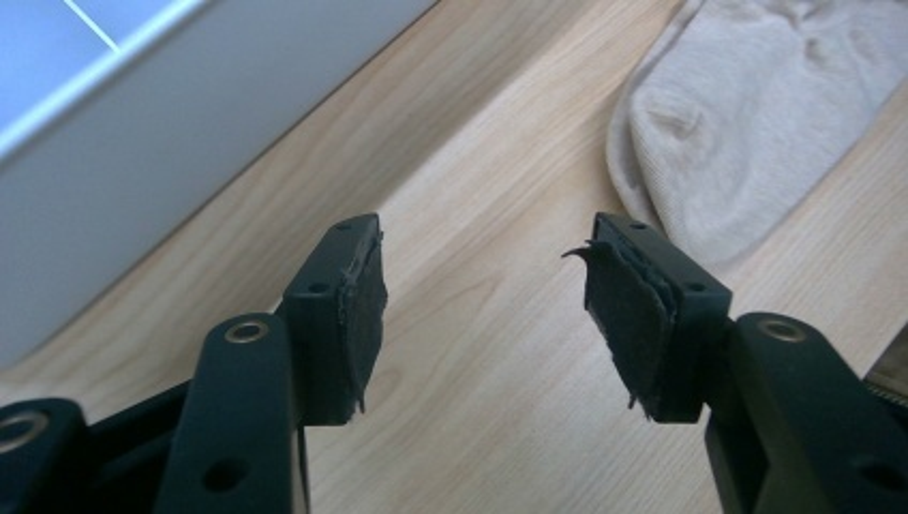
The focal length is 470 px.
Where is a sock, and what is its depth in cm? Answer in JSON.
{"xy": [748, 118], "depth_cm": 17.9}
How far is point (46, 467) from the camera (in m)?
0.05
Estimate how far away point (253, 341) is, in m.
0.07
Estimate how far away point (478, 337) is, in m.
0.17
